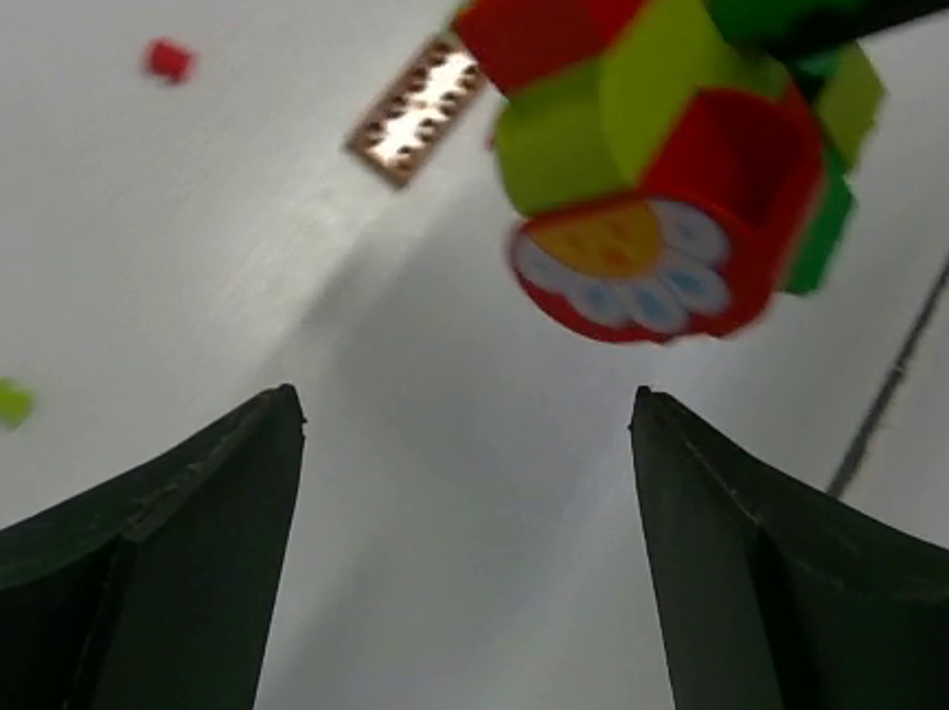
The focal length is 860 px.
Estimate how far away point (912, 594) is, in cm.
5.6
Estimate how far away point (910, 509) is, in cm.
41.1
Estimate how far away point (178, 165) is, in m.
0.34
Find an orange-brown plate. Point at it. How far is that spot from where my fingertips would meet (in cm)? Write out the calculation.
Where the fingertips would meet: at (462, 415), depth ≈ 14.9 cm
Orange-brown plate: at (417, 110), depth ≈ 36.7 cm
Ahead = object depth - fingertip depth = 36.7 - 14.9 = 21.8 cm
Right of the fingertips ≈ -2.9 cm
Down from the fingertips ≈ -10.3 cm
Straight-line distance = sqrt(ahead^2 + right^2 + down^2) = sqrt(21.8^2 + (-2.9)^2 + (-10.3)^2) = 24.3 cm
